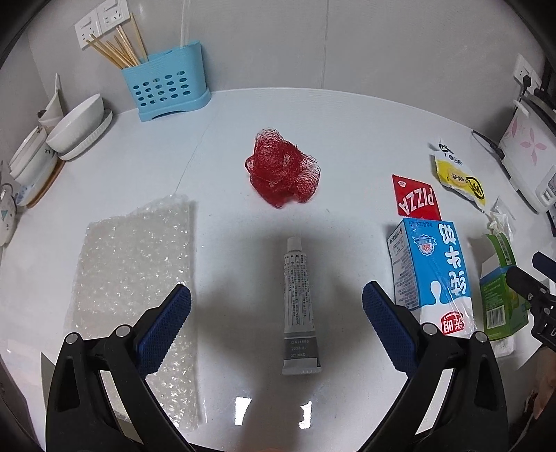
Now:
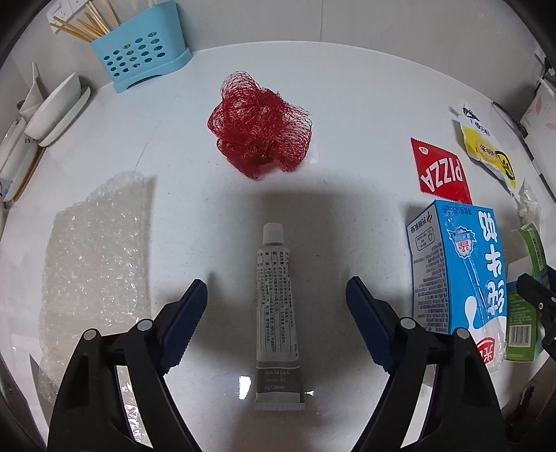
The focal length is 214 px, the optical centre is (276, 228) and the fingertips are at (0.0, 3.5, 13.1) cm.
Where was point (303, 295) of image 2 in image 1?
[316, 285]
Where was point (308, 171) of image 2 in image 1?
[315, 202]
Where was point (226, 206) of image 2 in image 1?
[258, 226]
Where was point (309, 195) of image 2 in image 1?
[316, 219]
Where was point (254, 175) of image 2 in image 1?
[277, 205]
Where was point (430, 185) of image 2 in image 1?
[405, 210]
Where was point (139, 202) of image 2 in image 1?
[187, 219]
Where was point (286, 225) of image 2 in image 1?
[302, 239]
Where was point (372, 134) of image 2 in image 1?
[361, 173]
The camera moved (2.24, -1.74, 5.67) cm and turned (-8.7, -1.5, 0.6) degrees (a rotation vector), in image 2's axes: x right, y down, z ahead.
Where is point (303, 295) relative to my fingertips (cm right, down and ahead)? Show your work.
In image 1: (316, 285)
Lens distortion: small
With the camera's turn undone = (316, 285) rotated by (8.7, 1.5, -0.6) degrees = (321, 251)
Shift in y = 251 - 295 = -44 px
Pixels from centre = 251 - 228 = 23 px
Depth = (focal length · move down - pixels from centre · move ahead) / shift = (214 · (-1.74) - 23 · 5.67) / (-44) = (-372.36 - 130.41) / (-44) = -502.77 / (-44) = 11.4 cm
Right of the camera = (x - centre x) · depth / focal length = (303 - 276) · 11.4 / 214 = 1.4 cm
Down from the camera = (y - centre y) · depth / focal length = (295 - 228) · 11.4 / 214 = 3.6 cm
Offset = (right, down, depth) - fingertips = (1.4, 3.6, 11.4) - (0.0, 3.5, 13.1) = (1.4, 0.1, -1.7) cm
Would closing now pinch that exact spot? yes
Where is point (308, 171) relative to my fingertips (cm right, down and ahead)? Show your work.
In image 1: (315, 202)
Lens distortion: small
With the camera's turn undone = (315, 202) rotated by (8.7, 1.5, -0.6) degrees = (322, 167)
Shift in x = 322 - 308 = 14 px
Pixels from centre = 322 - 276 = 46 px
Depth = (focal length · move right - pixels from centre · move ahead) / shift = (214 · 2.24 - 46 · 5.67) / 14 = (479.36 - 260.82) / 14 = 218.54 / 14 = 15.6 cm
Right of the camera ≈ 2.4 cm
Down from the camera ≈ -4.3 cm
Offset = (right, down, depth) - fingertips = (2.4, -4.3, 15.6) - (0.0, 3.5, 13.1) = (2.4, -7.8, 2.5) cm
Would closing now pinch that exact spot? no
